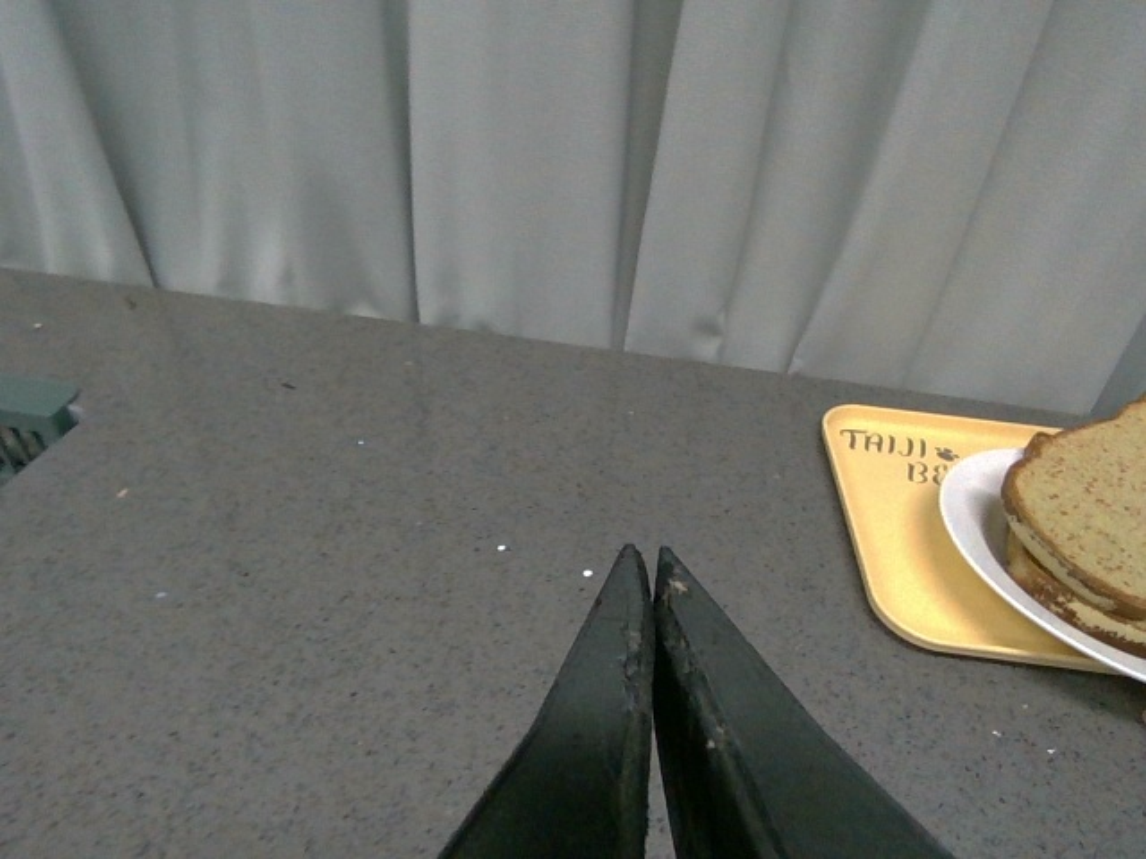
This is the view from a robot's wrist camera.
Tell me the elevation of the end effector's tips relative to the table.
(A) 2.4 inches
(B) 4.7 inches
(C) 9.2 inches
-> (C) 9.2 inches
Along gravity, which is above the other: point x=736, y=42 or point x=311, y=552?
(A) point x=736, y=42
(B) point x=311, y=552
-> (A) point x=736, y=42
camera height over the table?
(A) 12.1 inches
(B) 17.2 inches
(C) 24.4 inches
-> (A) 12.1 inches
